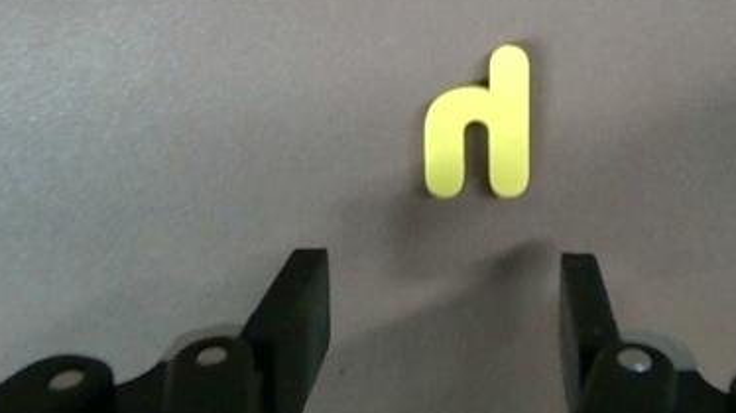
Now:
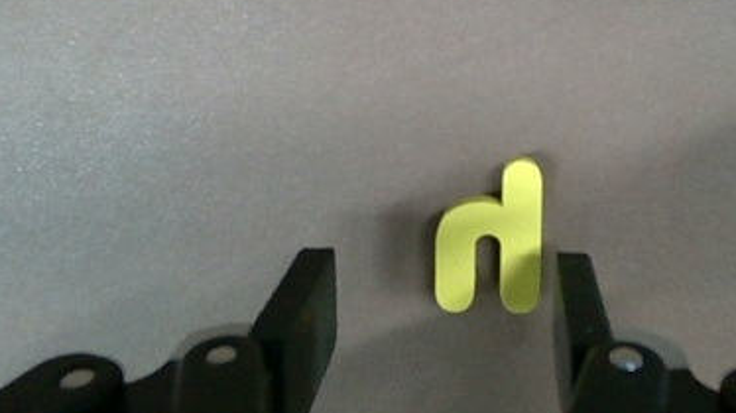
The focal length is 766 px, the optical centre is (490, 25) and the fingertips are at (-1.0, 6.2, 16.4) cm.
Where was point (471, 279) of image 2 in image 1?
[460, 164]
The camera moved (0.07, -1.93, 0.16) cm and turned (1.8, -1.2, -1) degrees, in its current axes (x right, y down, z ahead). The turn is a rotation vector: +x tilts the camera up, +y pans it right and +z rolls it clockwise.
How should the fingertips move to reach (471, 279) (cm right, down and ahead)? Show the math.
Same point in image 1: (460, 164)
Lens distortion: small
Without the rotation = (460, 164) rotated by (-1.8, 1.2, 1) degrees = (473, 189)
Disparity in y = 189 - 279 = -90 px
Pixels from centre = 189 - 25 = 164 px
Depth = (focal length * move down - pixels from centre * move ahead) / disparity = (766 * (-1.93) - 164 * 0.16) / (-90) = (-1478.38 - 26.24) / (-90) = -1504.62 / (-90) = 16.7 cm
Right of the camera = (x - centre x) * depth / focal length = (471 - 490) * 16.7 / 766 = -0.4 cm
Down from the camera = (y - centre y) * depth / focal length = (279 - 25) * 16.7 / 766 = 5.5 cm
From the fingertips = (right, down, depth) - fingertips = (-0.4, 5.5, 16.7) - (-1.0, 6.2, 16.4) = (0.6, -0.7, 0.3) cm
If I closed now, would that point be between the fingertips? yes
